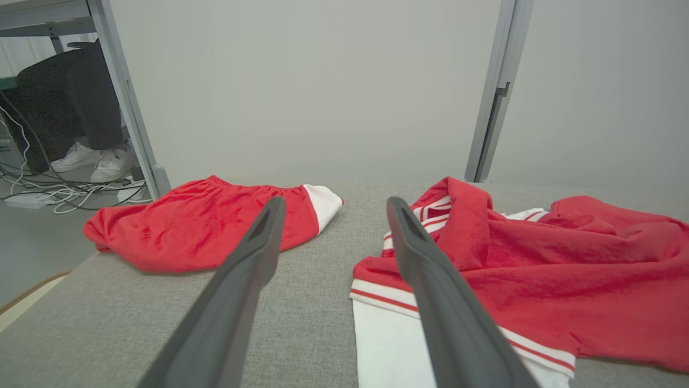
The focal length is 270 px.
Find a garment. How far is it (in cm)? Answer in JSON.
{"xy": [175, 235], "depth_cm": 28.7}
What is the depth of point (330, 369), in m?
0.185
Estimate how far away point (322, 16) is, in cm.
61.1
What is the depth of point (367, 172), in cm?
76.2
